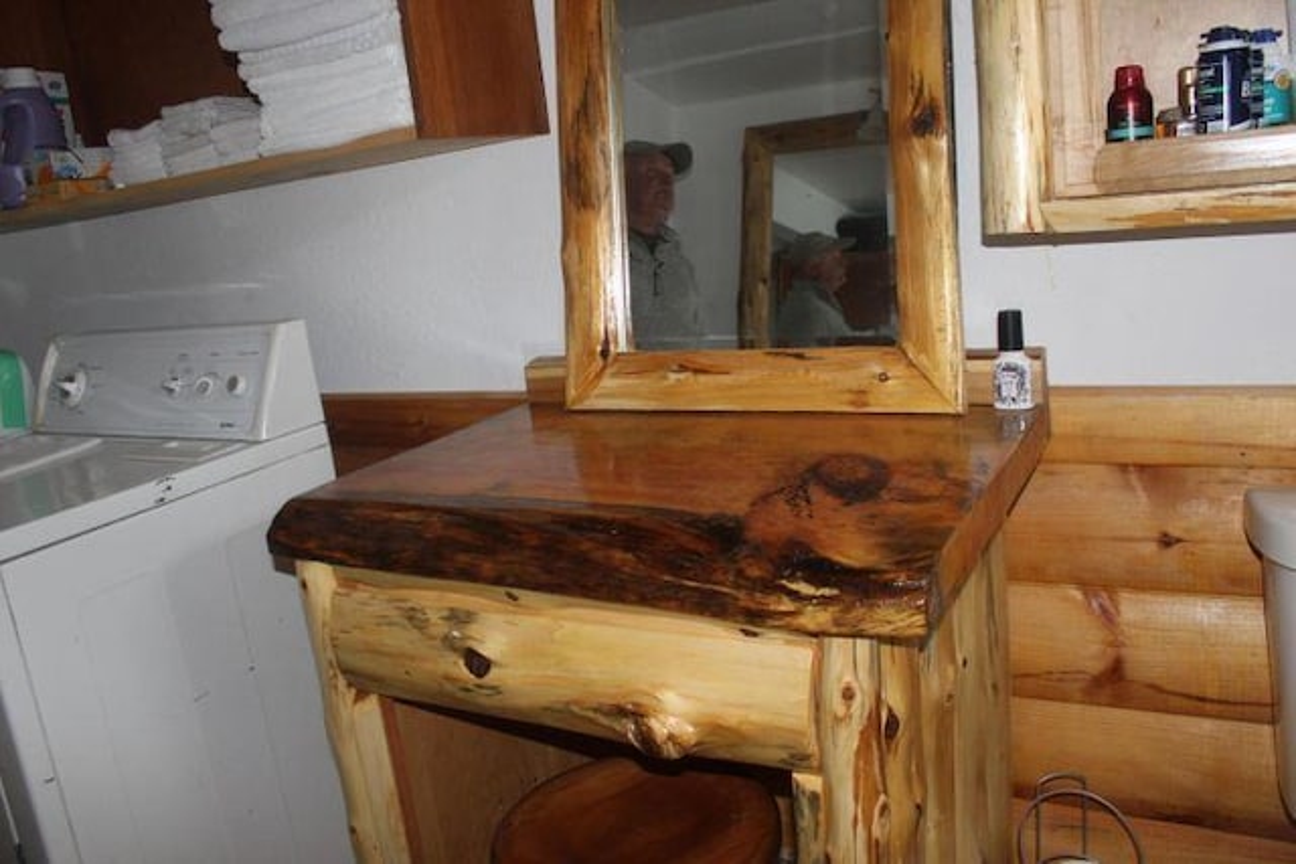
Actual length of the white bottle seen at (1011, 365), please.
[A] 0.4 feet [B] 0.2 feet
A
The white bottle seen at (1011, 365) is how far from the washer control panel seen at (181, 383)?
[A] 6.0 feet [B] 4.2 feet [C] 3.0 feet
B
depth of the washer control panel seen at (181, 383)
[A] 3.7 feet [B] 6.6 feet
B
